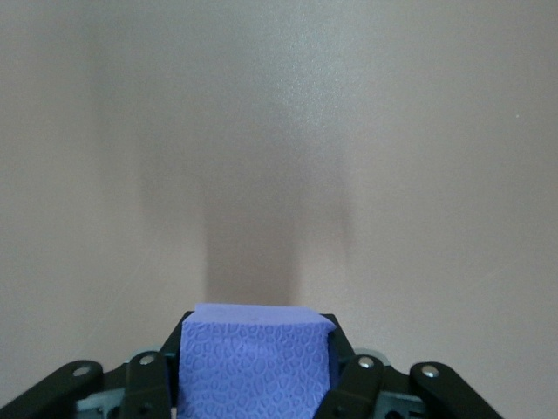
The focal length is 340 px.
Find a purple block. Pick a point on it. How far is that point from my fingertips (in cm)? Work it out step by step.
Where the fingertips would meet: pixel (260, 341), depth ≈ 16.4 cm
Purple block: pixel (253, 362), depth ≈ 12.4 cm
Ahead = object depth - fingertip depth = 12.4 - 16.4 = -4.0 cm
Right of the fingertips ≈ 0.0 cm
Down from the fingertips ≈ -0.7 cm
Distance = √(ahead² + right² + down²) = √((-4.0)² + 0.0² + (-0.7)²) = 4.1 cm
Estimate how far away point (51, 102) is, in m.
0.253
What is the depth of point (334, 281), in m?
0.235
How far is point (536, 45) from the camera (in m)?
0.233
